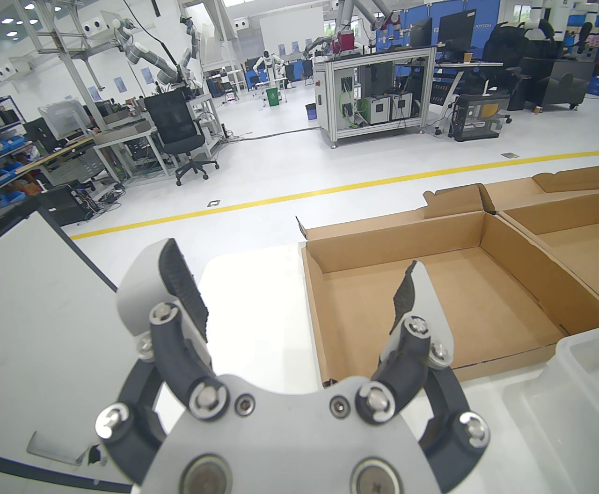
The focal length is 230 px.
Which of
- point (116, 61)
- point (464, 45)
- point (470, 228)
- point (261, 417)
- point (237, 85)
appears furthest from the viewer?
point (237, 85)

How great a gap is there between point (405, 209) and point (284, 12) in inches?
236.43

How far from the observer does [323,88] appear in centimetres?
268.2

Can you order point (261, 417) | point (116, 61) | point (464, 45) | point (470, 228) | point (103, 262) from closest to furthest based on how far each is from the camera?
point (261, 417) < point (470, 228) < point (103, 262) < point (464, 45) < point (116, 61)

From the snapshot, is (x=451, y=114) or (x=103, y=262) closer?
(x=103, y=262)

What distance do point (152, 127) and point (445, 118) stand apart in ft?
12.592

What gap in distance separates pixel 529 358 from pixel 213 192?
2644 millimetres

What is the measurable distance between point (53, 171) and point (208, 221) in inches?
95.26

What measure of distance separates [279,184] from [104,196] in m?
2.601

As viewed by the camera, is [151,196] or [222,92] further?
[222,92]

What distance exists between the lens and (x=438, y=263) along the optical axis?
0.377m

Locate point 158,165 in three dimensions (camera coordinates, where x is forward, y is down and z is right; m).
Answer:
(3.542, -1.374, -2.153)

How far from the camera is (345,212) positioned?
1774mm

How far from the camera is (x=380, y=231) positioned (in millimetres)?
379

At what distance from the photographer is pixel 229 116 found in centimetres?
509.8

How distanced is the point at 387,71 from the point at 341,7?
94.6cm

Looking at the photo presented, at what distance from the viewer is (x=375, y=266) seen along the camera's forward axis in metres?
0.397

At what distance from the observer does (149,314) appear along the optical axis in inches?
3.48

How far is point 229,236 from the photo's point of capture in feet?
5.926

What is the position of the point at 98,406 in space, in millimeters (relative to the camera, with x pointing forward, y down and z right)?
(389, 295, -364)

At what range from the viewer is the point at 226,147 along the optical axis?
147.72 inches

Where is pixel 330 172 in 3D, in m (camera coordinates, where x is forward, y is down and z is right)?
(2.341, -0.816, 0.408)

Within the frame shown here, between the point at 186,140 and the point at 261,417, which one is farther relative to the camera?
the point at 186,140
